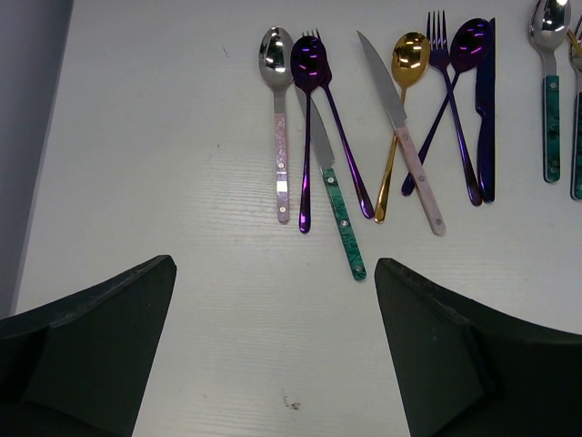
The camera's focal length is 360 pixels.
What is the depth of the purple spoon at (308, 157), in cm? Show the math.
Real size: about 20.3 cm
Opposite edges: (308, 35), (308, 230)
Size in pixels = 230 - 35 = 195 px
Distance from the camera = focal length * real size / size in pixels = 360 * 20.3 / 195 = 37.5 cm
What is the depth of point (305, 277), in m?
0.347
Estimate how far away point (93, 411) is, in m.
0.090
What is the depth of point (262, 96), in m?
0.388
